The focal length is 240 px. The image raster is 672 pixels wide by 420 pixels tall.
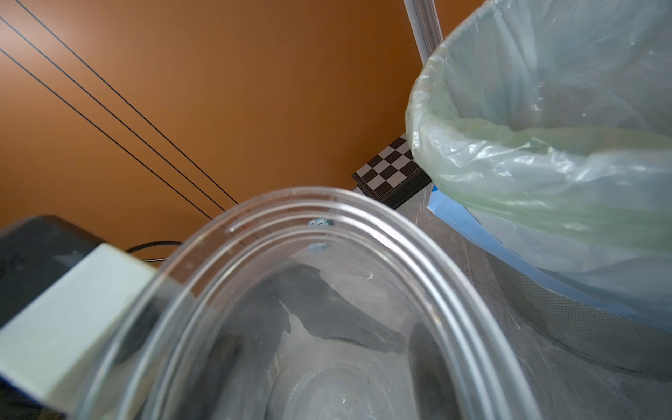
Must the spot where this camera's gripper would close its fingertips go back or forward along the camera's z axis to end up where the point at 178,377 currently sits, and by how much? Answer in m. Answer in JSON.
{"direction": "back", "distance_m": 0.026}

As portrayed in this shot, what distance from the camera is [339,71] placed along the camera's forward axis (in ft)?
1.85

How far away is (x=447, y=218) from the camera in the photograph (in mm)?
201

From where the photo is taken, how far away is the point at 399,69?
0.61 m

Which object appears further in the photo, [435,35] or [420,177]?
[435,35]

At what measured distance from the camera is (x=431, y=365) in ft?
0.28

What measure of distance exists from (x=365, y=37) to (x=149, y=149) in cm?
53.3

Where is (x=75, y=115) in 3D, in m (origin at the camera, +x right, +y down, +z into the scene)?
(-0.470, -0.154, 0.435)

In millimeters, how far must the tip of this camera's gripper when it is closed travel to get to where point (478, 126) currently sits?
125

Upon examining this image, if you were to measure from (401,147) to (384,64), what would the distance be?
0.664 ft

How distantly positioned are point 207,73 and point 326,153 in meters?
0.31

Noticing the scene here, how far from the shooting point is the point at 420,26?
23.01 inches

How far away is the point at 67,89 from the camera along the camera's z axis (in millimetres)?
420

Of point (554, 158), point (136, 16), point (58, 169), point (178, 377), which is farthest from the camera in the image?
point (58, 169)

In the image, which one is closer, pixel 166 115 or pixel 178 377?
pixel 178 377

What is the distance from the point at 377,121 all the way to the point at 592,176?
596 mm

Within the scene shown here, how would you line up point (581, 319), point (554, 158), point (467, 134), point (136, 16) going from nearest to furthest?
point (554, 158)
point (467, 134)
point (581, 319)
point (136, 16)

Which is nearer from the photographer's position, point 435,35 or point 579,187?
point 579,187

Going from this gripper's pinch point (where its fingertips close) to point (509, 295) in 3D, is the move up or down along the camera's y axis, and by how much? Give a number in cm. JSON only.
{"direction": "down", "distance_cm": 5.7}

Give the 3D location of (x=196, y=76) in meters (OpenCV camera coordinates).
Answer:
(-0.267, -0.242, 0.474)

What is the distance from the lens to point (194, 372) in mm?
70

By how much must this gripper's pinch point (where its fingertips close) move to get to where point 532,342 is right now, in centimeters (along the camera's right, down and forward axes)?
(23.8, 9.9, 17.9)

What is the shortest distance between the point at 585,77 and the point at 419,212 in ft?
0.94

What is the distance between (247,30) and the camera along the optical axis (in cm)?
47.5

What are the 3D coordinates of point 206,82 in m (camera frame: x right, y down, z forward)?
(-0.251, -0.235, 0.483)

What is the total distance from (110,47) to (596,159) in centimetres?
64.1

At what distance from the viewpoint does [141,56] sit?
0.44m
